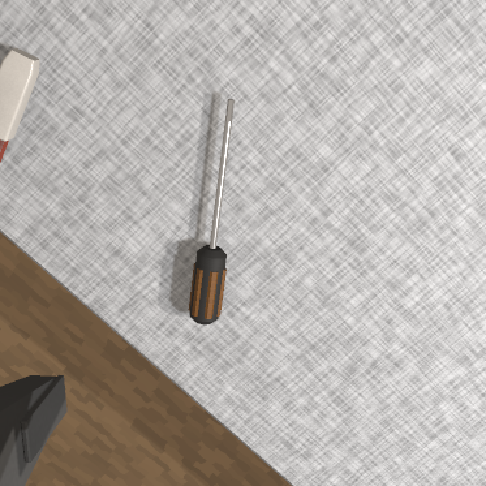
Tell me whether the screwdriver at column 211, row 254 sits left of the fingers. Yes or no?
Answer: yes
What left-right shift would put the TCP in line with the plug at column 5, row 106? (in mm) Tell me briefly.
Answer: 158 mm left, approximately.
Horizontal alignment with pixel column 259, row 193 requires moving which way, left or right? Tell me briefly.
Answer: The answer is left.
